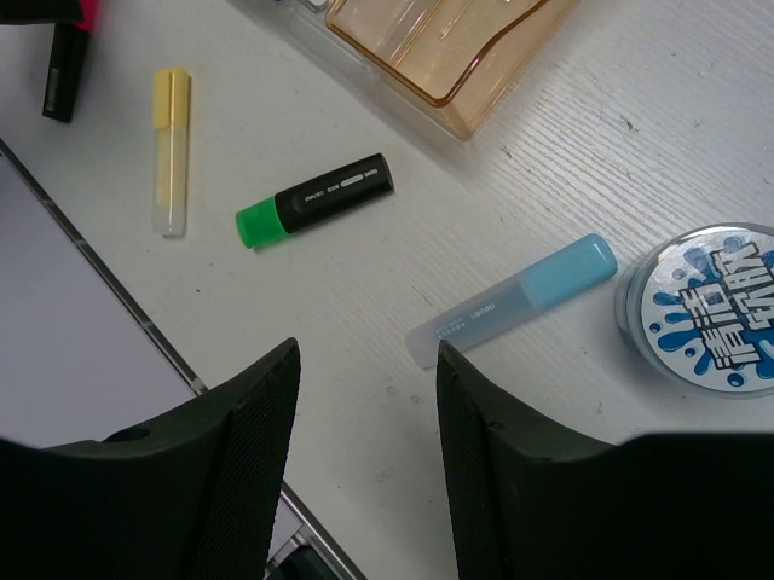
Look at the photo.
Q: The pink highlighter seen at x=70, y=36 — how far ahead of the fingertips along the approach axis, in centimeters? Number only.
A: 30.2
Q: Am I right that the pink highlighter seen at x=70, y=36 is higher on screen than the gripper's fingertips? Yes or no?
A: Yes.
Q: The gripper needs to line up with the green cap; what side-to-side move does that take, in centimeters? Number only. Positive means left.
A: 7.6
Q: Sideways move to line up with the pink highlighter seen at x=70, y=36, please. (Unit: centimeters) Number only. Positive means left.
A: 24.1
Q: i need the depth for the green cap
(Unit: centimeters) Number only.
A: 30.0
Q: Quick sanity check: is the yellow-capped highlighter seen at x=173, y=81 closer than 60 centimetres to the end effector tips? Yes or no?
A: Yes.
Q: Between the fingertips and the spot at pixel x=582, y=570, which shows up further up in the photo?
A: The fingertips.
